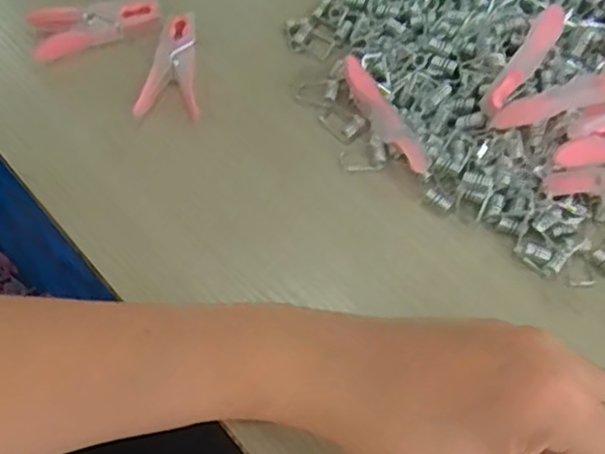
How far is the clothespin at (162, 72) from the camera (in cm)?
37.1
